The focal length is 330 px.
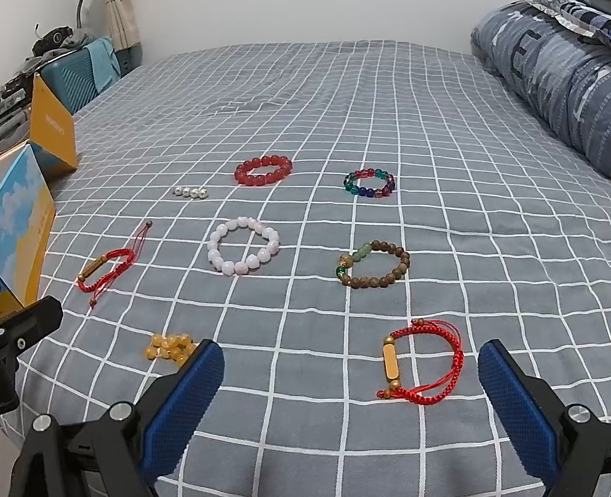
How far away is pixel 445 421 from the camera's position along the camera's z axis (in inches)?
6.73

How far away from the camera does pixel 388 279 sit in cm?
26.6

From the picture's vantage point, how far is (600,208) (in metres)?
0.310

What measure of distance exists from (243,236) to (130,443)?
0.887 ft

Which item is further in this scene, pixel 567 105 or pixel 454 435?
pixel 567 105

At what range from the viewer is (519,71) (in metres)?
0.633

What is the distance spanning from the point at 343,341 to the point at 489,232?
0.201 metres

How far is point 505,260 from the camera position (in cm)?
27.3

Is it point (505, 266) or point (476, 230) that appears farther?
point (476, 230)

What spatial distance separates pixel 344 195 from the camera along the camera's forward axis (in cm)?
37.2

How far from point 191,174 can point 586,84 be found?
2.367 feet

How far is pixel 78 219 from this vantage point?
0.378 metres

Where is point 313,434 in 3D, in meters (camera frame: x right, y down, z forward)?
(0.002, 0.114, 0.177)

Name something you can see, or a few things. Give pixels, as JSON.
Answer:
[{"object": "red cord bracelet", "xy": [419, 368]}, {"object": "brown bead bracelet", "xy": [372, 263]}, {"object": "pale pink bead bracelet", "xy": [242, 246]}]

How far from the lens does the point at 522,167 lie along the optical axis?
41.5cm

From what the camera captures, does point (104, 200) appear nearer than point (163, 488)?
No

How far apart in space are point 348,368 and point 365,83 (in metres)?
0.795

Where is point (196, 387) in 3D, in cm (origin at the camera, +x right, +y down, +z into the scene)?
(-3.5, 4.3, 9.2)
